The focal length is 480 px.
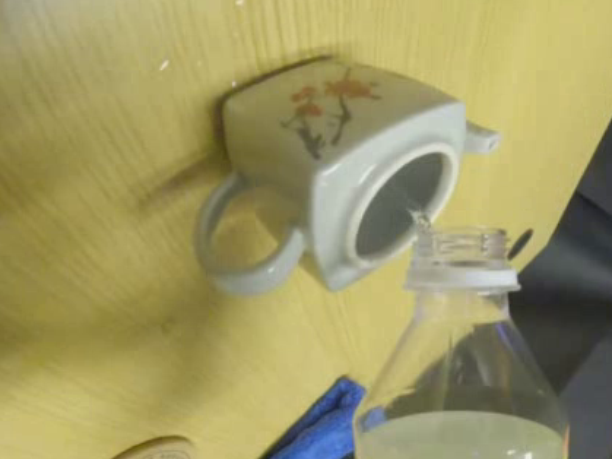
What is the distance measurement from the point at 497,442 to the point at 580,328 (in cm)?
71.7

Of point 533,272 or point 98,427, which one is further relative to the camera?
point 533,272

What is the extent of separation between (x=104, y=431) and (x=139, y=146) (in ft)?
0.579

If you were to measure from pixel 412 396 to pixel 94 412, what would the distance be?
195 mm

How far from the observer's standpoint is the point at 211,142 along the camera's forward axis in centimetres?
18.8

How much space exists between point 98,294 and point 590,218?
90.5 centimetres

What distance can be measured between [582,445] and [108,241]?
0.678m

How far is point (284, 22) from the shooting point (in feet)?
0.563

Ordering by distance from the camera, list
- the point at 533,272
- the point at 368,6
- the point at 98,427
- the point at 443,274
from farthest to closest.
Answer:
the point at 533,272 → the point at 98,427 → the point at 368,6 → the point at 443,274

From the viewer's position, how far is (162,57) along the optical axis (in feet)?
0.482

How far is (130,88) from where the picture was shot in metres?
0.147

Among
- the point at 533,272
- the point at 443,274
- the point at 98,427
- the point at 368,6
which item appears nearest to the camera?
the point at 443,274

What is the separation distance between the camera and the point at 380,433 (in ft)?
0.322

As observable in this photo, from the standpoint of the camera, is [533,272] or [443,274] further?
[533,272]

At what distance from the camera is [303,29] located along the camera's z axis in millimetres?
180

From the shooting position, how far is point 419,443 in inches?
3.56

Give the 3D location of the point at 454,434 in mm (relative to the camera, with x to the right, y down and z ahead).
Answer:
(31, 51, 88)

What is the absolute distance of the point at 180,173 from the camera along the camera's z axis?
0.186 meters

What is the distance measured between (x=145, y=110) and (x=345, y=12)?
95 millimetres

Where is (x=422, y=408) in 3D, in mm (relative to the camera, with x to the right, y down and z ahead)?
(25, 46, 96)

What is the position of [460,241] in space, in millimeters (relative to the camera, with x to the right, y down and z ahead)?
(39, 3, 113)

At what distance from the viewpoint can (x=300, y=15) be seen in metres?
0.174

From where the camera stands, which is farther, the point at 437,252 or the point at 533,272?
the point at 533,272
